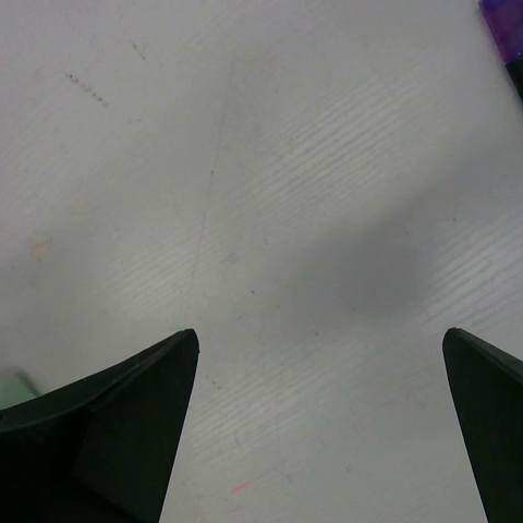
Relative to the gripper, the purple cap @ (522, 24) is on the right.
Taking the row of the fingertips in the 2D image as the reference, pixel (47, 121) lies above it.
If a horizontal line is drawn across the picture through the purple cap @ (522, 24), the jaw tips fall below it.
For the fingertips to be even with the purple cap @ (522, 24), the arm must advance 5.2 in.
